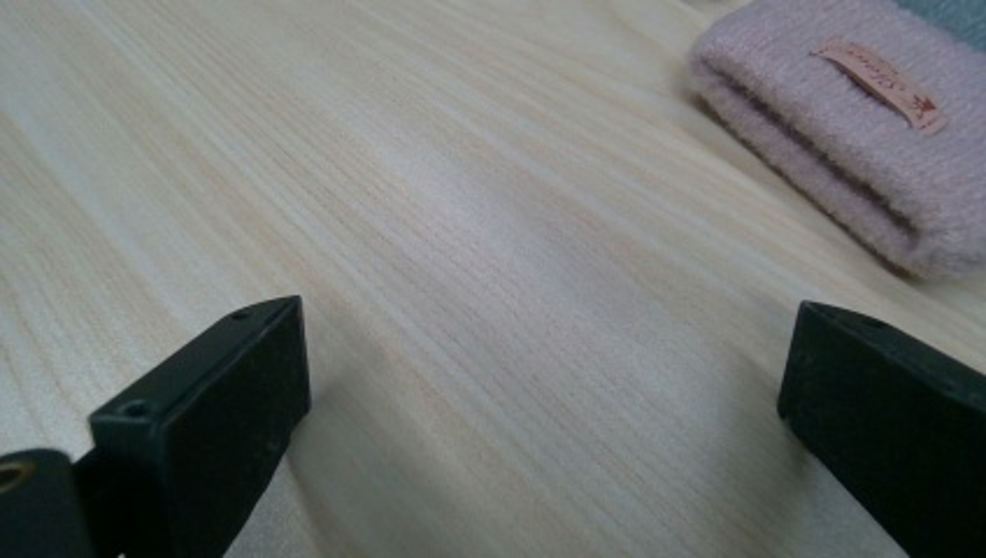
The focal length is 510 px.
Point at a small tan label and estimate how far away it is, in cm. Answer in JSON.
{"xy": [856, 61], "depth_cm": 11.5}
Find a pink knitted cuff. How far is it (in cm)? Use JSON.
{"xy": [894, 180], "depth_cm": 10.3}
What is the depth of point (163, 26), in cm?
14.9
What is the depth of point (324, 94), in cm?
13.6
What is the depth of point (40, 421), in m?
0.097
